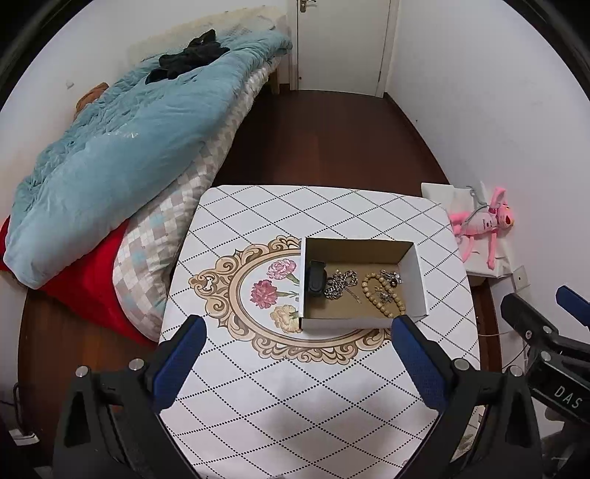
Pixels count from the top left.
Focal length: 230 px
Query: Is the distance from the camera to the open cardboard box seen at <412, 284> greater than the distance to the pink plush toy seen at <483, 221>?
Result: No.
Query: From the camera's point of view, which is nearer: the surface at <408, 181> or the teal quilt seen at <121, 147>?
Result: The teal quilt seen at <121, 147>.
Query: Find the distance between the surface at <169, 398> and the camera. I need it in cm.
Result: 6.3 centimetres.
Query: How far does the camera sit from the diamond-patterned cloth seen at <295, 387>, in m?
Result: 0.276 metres.
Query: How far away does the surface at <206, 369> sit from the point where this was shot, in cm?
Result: 28.4 centimetres.
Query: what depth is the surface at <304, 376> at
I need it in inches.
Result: 11.2 inches.
